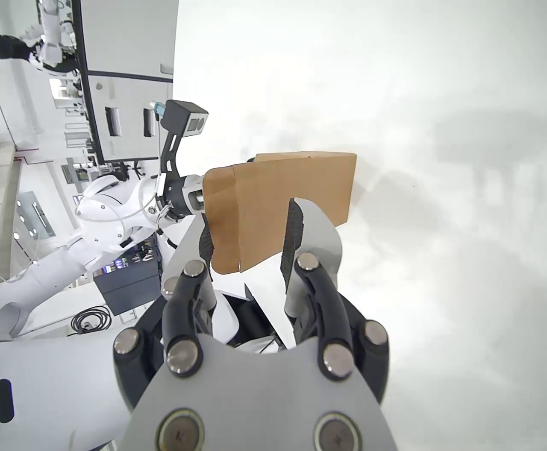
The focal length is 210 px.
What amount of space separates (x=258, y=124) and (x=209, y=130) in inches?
7.16

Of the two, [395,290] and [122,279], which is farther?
[122,279]

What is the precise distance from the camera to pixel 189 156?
0.600 metres

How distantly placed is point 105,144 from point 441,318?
1.128 metres

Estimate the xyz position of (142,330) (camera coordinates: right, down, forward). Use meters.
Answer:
(-0.043, 0.039, 0.070)

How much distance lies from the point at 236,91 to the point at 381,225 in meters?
0.325

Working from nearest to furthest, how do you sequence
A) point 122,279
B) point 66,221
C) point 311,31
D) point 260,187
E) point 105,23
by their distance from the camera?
point 260,187
point 311,31
point 105,23
point 122,279
point 66,221

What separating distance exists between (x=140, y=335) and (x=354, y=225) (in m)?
0.231

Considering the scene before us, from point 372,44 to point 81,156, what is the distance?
22.354 feet

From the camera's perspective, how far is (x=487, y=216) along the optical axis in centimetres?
14.7

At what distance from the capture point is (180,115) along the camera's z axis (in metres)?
0.231

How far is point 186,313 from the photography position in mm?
68

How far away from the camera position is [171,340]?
0.197 ft

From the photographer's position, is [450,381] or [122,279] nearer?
[450,381]

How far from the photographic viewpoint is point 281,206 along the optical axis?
0.519ft

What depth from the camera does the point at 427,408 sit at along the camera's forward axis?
21.2 cm

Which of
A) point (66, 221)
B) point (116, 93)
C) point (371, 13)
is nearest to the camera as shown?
point (371, 13)

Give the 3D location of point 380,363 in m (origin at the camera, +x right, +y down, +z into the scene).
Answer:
(0.036, 0.046, 0.062)

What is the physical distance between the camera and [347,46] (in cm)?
20.0

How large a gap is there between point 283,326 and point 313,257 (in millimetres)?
392

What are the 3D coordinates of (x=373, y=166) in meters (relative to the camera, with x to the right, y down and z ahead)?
(0.111, -0.053, 0.209)

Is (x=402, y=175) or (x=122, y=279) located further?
(x=122, y=279)

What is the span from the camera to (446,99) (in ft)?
0.494
